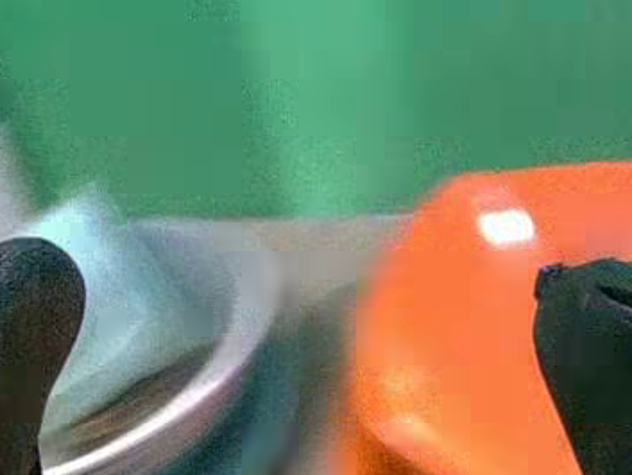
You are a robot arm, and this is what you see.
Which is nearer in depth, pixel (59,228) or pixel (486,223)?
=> Pixel (59,228)
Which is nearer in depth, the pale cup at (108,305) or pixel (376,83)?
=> The pale cup at (108,305)
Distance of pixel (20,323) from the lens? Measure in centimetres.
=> 7.8 cm
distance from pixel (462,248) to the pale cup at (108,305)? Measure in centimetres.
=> 13.3 cm
